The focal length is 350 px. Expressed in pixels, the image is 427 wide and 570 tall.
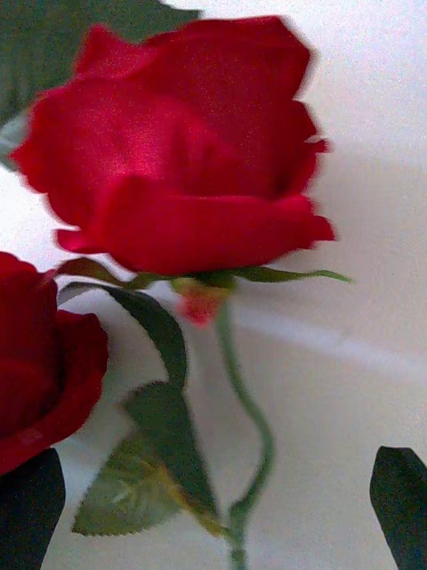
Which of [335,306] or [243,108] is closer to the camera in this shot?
[243,108]

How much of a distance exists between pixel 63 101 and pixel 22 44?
8.3cm

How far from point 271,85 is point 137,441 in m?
0.128

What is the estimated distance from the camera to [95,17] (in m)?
0.131

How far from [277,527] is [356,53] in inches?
7.34

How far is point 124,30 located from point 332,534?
205mm

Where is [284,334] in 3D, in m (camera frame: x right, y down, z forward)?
(0.029, 0.018, 0.133)

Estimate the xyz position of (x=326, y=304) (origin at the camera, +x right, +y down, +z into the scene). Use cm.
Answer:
(4.4, 0.7, 13.2)

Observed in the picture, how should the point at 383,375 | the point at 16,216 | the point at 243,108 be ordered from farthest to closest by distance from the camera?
the point at 16,216 > the point at 383,375 > the point at 243,108

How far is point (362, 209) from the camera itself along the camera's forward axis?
0.134 metres

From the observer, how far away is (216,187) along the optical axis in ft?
0.251

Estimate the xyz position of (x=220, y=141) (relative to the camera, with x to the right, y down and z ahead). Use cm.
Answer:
(0.2, -3.1, 7.4)

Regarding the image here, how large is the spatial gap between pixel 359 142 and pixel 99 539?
0.185 m

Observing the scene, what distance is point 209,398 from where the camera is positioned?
134 mm

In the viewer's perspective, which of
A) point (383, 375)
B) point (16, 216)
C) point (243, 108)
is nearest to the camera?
point (243, 108)

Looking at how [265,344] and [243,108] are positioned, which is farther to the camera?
[265,344]

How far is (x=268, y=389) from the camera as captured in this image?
132mm

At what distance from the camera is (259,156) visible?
82mm

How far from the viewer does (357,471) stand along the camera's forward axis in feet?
0.411

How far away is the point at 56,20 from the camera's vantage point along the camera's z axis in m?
0.127

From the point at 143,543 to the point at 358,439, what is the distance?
0.090 meters

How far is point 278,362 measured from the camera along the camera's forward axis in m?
0.132

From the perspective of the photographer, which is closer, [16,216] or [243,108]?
[243,108]
